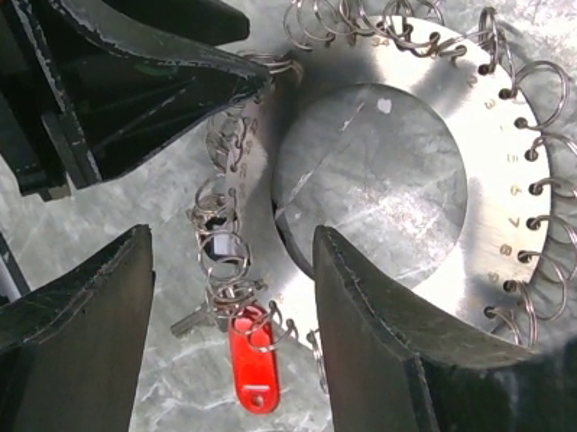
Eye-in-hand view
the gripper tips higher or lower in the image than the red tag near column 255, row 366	Higher.
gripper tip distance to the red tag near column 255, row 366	132 mm.
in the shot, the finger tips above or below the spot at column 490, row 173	Below.
